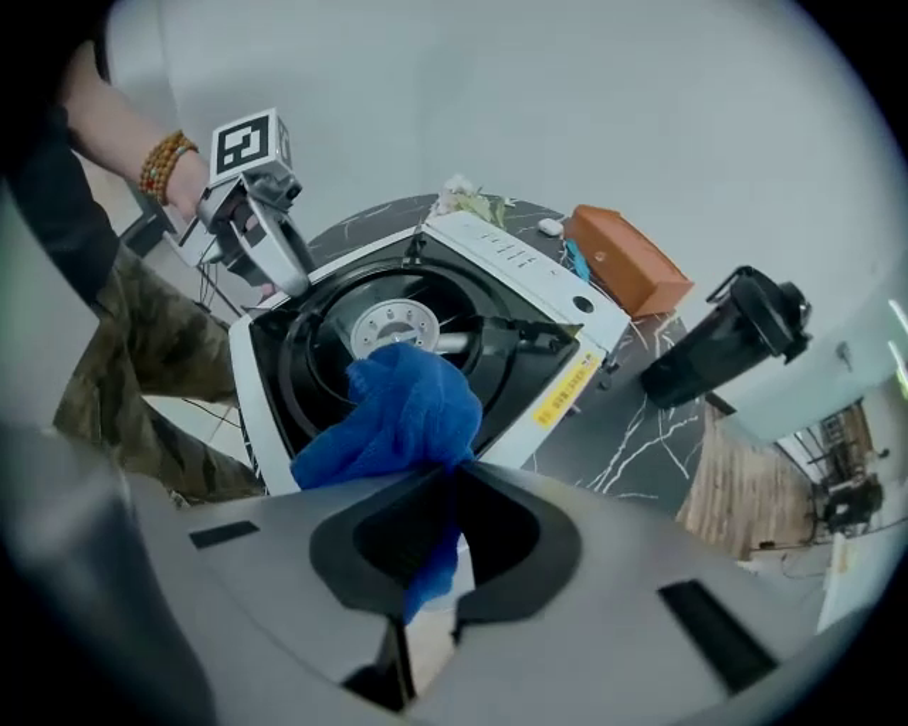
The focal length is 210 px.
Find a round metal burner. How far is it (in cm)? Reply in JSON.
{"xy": [392, 329], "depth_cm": 17.3}
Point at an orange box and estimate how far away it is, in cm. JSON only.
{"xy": [626, 263], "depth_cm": 28.3}
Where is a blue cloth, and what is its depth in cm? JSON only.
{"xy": [403, 411], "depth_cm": 10.1}
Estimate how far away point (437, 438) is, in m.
0.101
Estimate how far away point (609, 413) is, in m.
0.214
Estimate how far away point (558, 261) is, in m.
0.361
